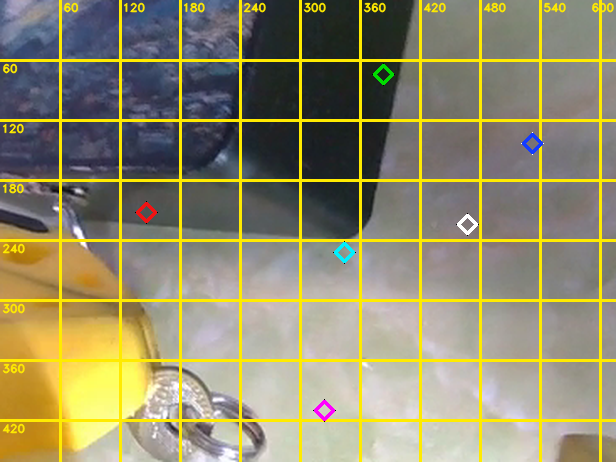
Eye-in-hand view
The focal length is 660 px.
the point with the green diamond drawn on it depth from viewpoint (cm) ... 25.3
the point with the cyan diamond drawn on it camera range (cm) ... 25.8
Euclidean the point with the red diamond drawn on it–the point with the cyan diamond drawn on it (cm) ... 9.5
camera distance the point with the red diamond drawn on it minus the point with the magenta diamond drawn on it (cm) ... 4.9
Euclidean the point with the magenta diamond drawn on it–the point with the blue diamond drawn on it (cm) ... 12.2
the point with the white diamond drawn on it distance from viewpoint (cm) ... 23.2
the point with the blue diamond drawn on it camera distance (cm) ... 22.6
